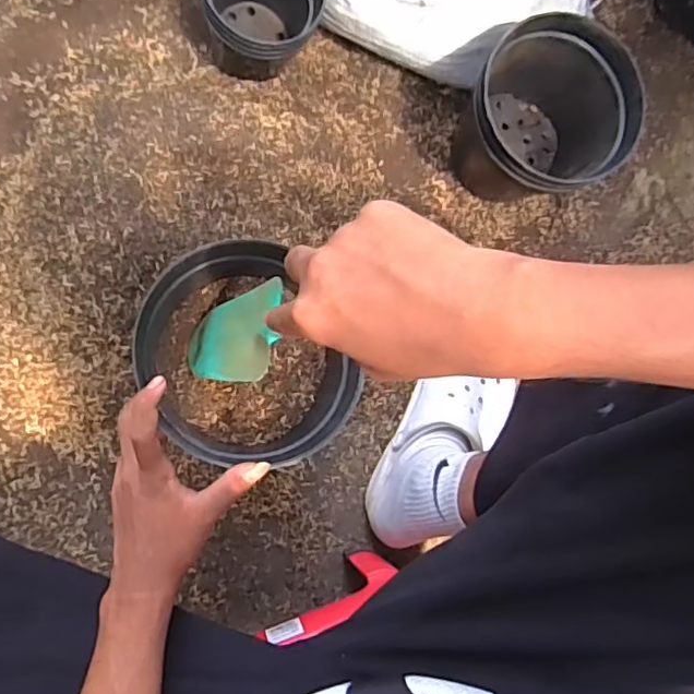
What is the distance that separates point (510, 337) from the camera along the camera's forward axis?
27.6 centimetres

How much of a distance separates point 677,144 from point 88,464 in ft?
2.762

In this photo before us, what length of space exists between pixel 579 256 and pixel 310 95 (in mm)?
395

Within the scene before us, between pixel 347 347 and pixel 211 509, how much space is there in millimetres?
217

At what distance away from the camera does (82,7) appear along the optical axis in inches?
27.57

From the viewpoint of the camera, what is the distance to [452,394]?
0.704 m

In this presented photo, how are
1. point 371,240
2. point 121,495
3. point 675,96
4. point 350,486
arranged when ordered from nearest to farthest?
point 371,240, point 121,495, point 350,486, point 675,96

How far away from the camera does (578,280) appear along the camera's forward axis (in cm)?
27.4

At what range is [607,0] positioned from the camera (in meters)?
0.855

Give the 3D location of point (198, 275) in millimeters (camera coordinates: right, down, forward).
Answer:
(-128, -59, 524)

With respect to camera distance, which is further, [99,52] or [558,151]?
[558,151]

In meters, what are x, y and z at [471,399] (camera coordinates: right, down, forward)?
(0.136, 0.061, 0.715)

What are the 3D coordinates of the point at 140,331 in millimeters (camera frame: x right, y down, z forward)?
(-159, -11, 468)

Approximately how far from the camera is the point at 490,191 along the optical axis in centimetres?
79.1

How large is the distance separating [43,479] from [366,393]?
370mm

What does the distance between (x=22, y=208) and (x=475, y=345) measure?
56.5cm

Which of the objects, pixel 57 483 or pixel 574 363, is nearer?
pixel 574 363

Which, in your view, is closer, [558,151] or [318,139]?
[318,139]

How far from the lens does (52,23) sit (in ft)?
2.265

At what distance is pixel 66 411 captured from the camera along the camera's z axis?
2.138 feet

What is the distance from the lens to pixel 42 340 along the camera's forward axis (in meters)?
0.637

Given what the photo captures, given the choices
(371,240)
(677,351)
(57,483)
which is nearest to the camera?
(677,351)

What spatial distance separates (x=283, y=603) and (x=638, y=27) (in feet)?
2.794
